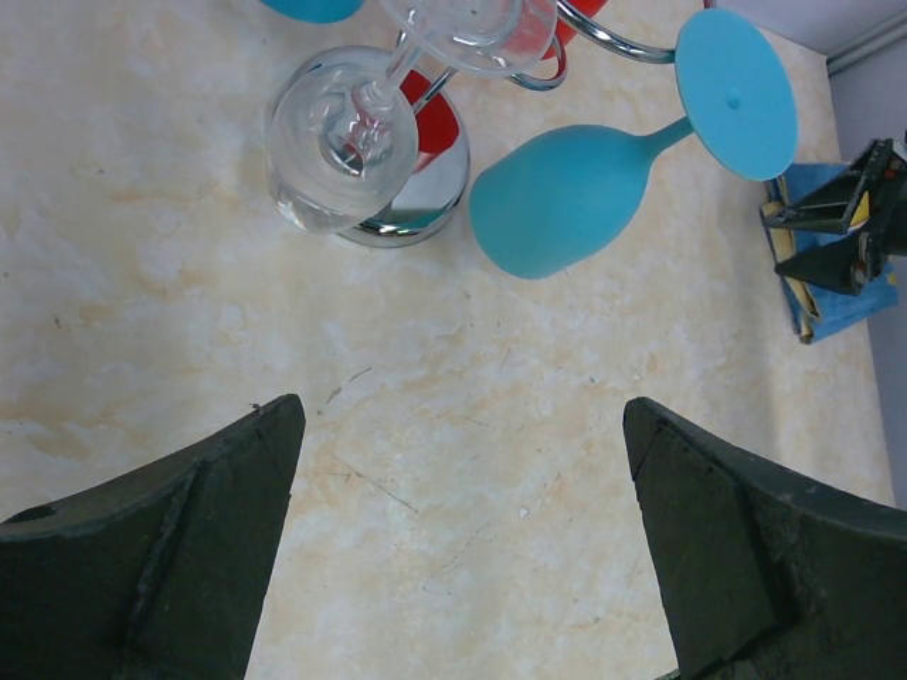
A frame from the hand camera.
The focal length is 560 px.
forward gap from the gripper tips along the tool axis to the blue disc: 14.6 cm
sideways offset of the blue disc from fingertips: Right: 10.9 cm
